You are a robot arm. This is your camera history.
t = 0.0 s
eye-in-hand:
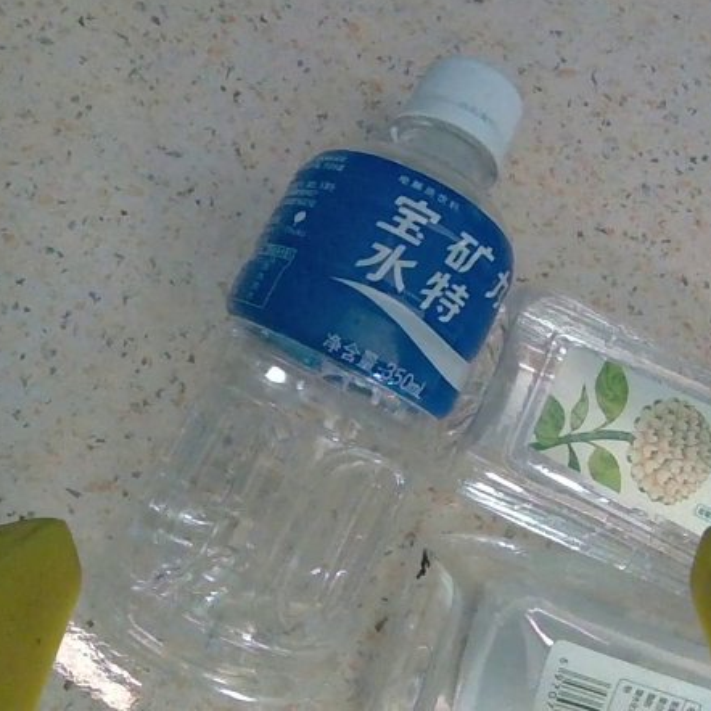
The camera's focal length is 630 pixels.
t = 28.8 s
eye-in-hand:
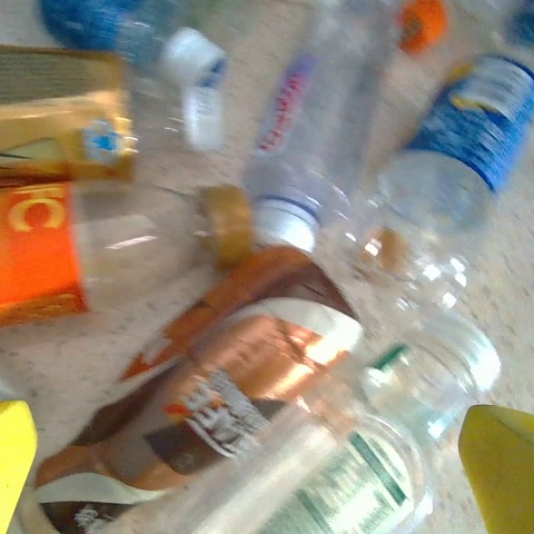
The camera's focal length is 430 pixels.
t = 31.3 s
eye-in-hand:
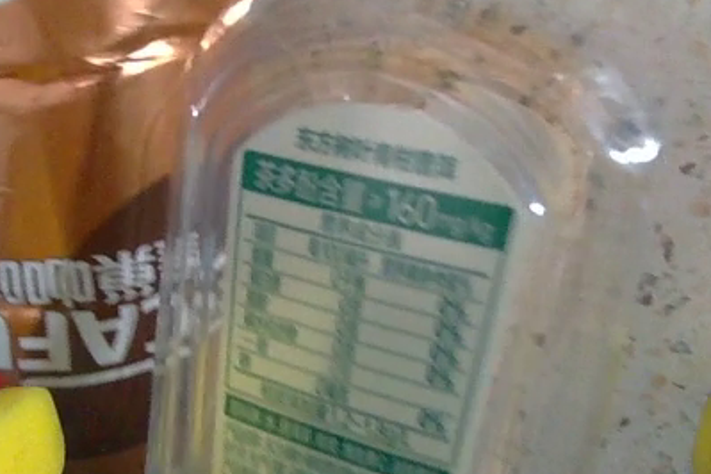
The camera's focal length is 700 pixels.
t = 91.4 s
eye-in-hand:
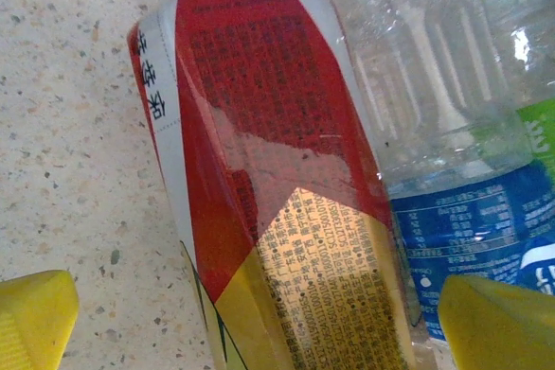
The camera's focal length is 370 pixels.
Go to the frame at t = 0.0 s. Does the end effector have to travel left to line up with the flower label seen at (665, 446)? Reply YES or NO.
NO.
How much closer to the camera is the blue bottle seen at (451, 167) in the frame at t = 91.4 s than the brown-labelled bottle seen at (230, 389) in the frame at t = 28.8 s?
4.3 centimetres.
